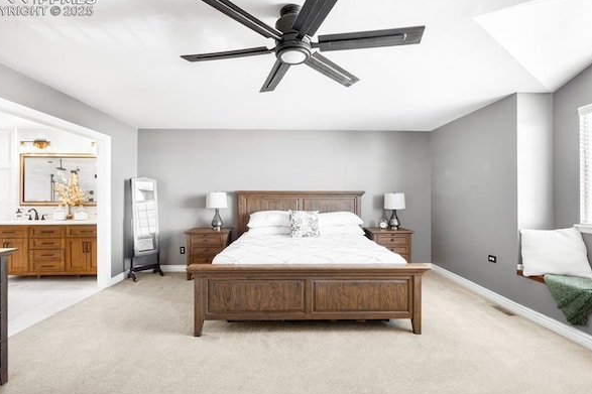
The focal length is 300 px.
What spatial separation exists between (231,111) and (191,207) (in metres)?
1.92

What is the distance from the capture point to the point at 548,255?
3.05m

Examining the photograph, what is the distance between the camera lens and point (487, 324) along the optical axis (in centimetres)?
296

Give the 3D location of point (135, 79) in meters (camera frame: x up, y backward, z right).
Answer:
(1.16, -2.97, -1.58)

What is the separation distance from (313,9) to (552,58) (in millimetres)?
2590

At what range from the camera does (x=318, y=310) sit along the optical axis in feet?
9.09

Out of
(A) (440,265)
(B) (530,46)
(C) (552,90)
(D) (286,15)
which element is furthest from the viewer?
(A) (440,265)

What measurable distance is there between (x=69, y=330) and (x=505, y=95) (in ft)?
16.7

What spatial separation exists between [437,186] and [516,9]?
332 centimetres

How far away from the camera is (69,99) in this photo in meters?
3.40

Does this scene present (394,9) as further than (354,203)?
No

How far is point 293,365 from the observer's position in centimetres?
223

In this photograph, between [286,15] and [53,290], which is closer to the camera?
[286,15]

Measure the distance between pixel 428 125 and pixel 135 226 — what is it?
4.80m

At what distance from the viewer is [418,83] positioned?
10.3 ft

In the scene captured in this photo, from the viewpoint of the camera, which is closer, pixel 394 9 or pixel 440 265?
pixel 394 9

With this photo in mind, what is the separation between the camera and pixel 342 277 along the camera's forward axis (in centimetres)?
276

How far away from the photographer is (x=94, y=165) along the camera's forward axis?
5.05m

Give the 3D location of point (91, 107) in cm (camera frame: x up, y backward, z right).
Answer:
(113, -382, -259)

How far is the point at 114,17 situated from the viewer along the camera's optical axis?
1.99 m

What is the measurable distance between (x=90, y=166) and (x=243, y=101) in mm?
3177

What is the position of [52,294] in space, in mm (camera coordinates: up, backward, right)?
(-1242, -3833, -3086)

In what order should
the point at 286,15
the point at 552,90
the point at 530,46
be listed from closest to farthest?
the point at 286,15 → the point at 530,46 → the point at 552,90
